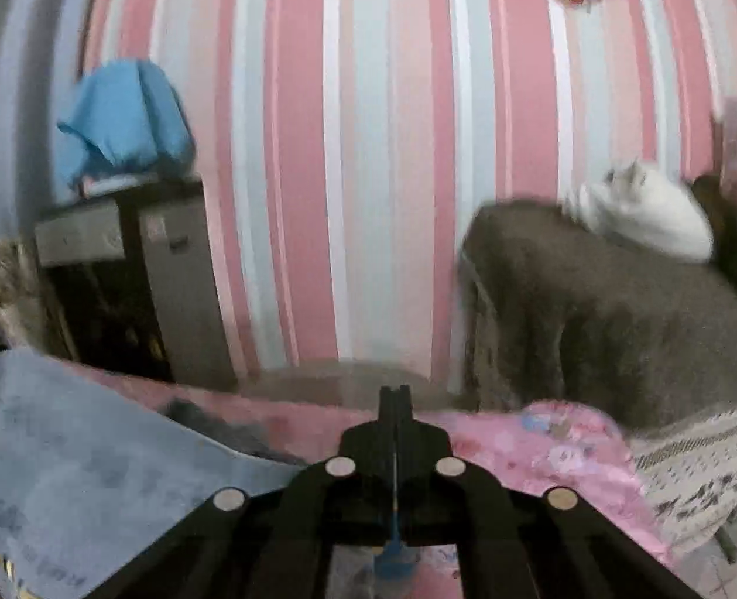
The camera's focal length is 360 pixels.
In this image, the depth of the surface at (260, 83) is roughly 71.7 centimeters.
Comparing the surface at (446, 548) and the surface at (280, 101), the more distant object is the surface at (280, 101).
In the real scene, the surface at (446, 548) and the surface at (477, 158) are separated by 72.6 centimeters, point to point.
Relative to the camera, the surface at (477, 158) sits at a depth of 72.0 centimeters.
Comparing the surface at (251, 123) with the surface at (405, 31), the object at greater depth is the surface at (251, 123).
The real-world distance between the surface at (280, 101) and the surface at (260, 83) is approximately 7.5 centimeters.
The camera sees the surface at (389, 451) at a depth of 8.5 centimeters.
